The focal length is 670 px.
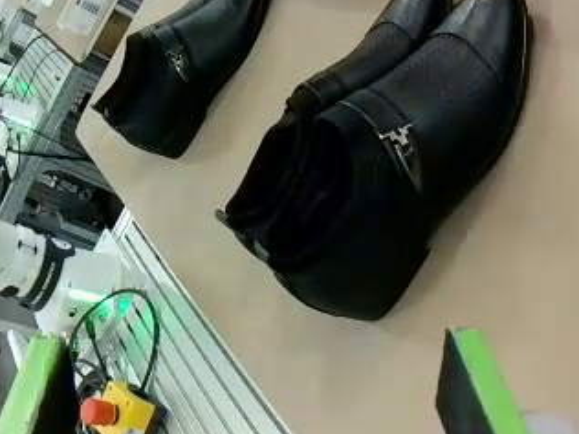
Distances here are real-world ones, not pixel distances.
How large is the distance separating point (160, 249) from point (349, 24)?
1.082 feet

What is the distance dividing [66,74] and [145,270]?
3.420 feet

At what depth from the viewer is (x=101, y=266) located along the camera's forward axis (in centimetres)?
107.3

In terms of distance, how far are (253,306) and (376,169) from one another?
221mm

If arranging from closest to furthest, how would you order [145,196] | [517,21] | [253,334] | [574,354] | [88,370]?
1. [574,354]
2. [517,21]
3. [253,334]
4. [145,196]
5. [88,370]

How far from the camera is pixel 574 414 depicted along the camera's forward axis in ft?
1.098

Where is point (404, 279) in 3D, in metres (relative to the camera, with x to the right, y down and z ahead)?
(0.079, 0.043, 0.454)

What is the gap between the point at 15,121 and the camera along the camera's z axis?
6.498 ft

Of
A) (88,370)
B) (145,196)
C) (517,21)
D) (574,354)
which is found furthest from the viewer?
(88,370)

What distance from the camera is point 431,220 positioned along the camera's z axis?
439mm

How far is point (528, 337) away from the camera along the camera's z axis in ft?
1.232

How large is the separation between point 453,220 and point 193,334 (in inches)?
20.55

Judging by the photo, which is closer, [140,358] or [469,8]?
[469,8]

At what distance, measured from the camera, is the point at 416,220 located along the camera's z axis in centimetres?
43.0

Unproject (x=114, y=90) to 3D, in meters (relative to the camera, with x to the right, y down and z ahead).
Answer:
(-0.209, -0.151, 0.769)

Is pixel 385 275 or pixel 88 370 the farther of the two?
pixel 88 370

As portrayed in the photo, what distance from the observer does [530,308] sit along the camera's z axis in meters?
0.382

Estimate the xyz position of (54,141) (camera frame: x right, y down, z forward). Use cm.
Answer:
(-71.8, -22.5, 193.4)

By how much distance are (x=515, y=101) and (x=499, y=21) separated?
0.058 meters

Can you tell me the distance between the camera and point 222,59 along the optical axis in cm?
75.5

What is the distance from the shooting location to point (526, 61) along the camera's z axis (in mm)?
438

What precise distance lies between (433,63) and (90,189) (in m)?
2.277

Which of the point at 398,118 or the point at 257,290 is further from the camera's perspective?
the point at 257,290
